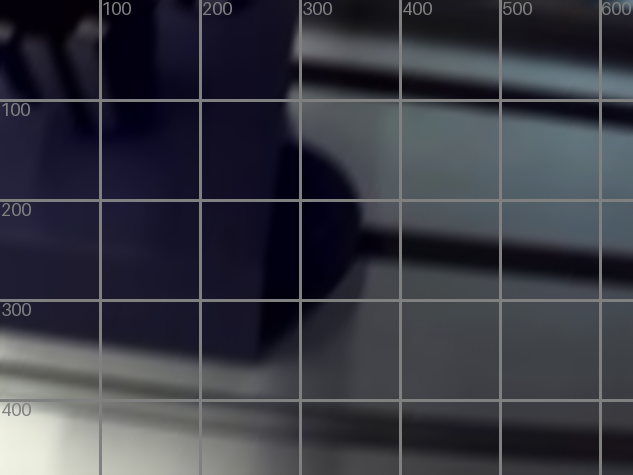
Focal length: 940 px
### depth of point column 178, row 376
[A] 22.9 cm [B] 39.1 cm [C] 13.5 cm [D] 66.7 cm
[A] 22.9 cm

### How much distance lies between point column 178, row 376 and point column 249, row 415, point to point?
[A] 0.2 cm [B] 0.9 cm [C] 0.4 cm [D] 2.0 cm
[D] 2.0 cm

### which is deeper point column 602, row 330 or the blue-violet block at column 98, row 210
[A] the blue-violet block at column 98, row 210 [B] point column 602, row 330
[B] point column 602, row 330

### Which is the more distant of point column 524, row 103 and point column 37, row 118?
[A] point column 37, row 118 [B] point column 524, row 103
[B] point column 524, row 103

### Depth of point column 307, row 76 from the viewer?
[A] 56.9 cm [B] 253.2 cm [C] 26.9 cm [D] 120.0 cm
[C] 26.9 cm

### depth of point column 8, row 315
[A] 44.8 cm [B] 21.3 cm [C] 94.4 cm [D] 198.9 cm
[B] 21.3 cm

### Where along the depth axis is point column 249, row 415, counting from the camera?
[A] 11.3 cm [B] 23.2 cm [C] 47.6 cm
[B] 23.2 cm

